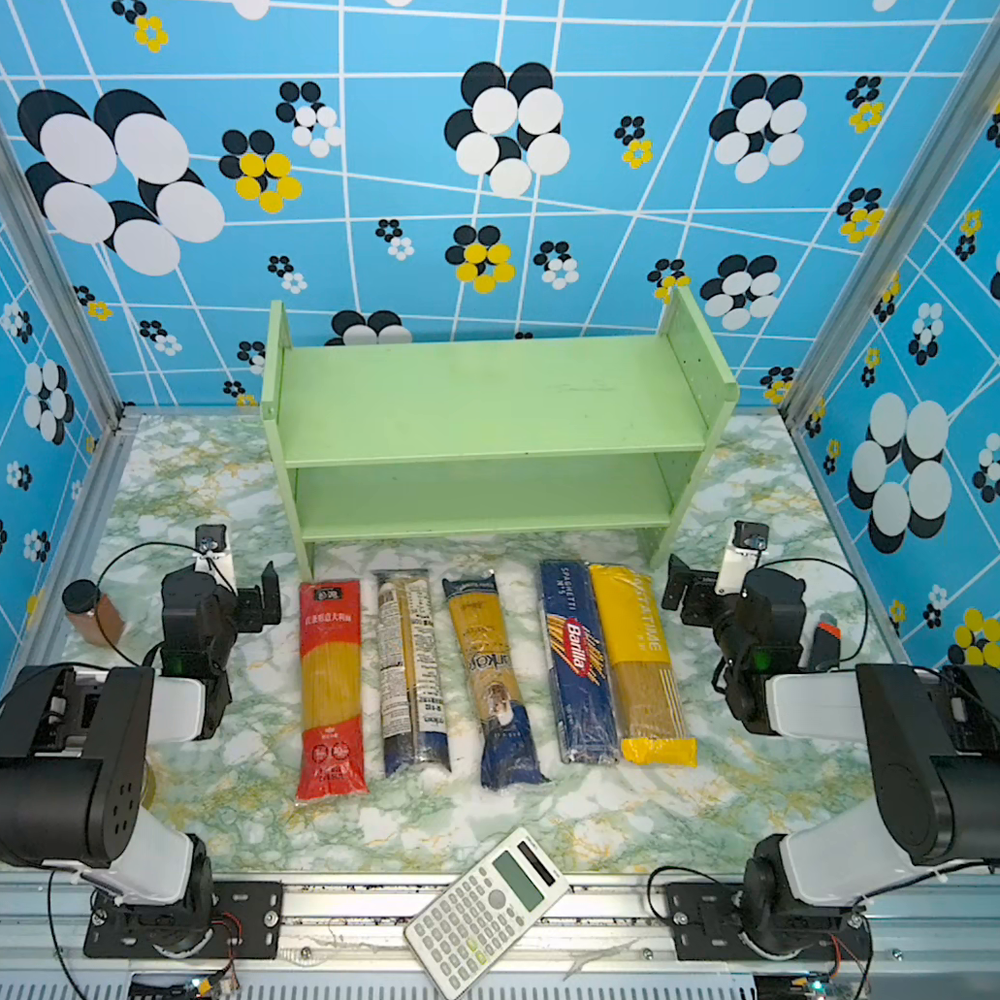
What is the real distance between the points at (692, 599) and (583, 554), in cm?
20.8
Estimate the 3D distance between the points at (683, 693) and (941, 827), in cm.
46.1
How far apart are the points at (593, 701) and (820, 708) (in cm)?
28.9
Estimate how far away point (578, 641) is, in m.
0.912
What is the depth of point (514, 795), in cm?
83.0
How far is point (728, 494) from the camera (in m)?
1.115
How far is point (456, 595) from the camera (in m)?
0.974
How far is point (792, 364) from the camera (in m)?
1.186
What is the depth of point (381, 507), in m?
0.921
